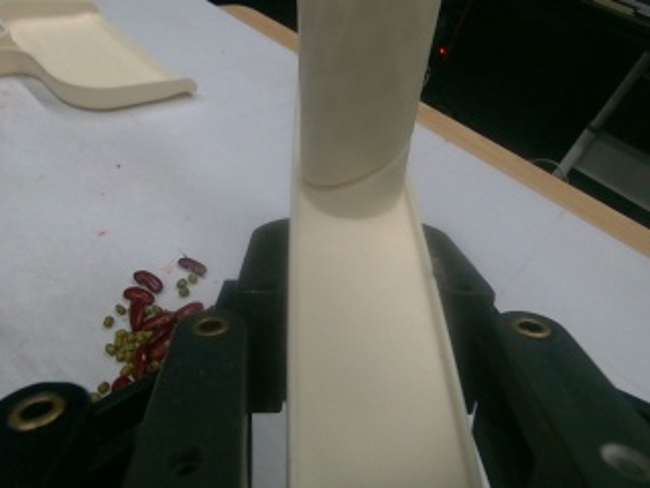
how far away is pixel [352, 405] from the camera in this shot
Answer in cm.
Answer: About 7.0 cm.
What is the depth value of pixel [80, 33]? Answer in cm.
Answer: About 39.6 cm.
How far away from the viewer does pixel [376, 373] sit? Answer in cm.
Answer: About 7.3 cm.
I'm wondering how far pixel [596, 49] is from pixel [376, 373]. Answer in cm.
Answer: About 166.9 cm.
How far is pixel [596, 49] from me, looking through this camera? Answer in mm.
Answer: About 1383 mm.
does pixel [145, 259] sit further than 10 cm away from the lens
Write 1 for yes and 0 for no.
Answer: 1
